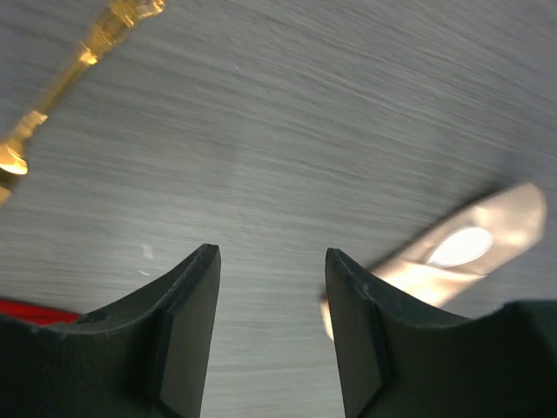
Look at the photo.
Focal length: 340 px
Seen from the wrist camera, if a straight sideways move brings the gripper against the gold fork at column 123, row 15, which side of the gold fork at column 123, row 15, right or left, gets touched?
right
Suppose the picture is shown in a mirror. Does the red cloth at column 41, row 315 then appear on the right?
yes
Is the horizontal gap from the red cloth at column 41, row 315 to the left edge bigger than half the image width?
no
